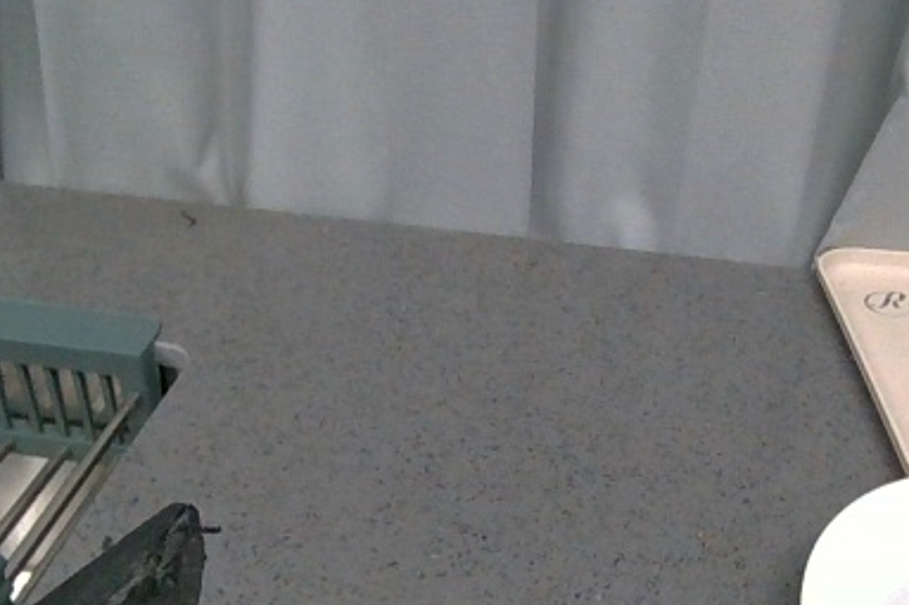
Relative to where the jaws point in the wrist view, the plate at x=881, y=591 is 20.4 cm down.
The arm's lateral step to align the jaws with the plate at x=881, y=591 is 14.7 cm right.
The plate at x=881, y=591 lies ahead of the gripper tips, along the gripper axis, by 21.0 cm.
